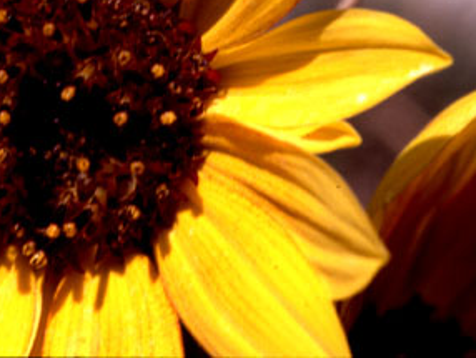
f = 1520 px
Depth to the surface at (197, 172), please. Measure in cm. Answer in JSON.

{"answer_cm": 14.5}

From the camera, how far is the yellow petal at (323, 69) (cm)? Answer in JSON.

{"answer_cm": 13.7}

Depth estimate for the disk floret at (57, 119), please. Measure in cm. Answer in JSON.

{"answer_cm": 15.0}

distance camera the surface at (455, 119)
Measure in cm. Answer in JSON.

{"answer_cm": 14.1}

